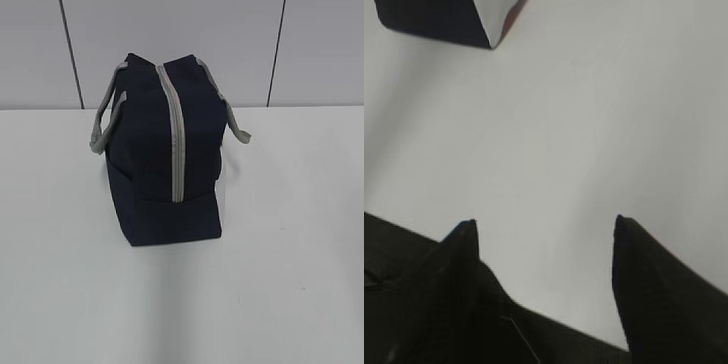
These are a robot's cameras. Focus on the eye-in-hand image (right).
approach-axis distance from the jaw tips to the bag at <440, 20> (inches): 12.7
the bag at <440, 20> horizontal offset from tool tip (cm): 10.2 left
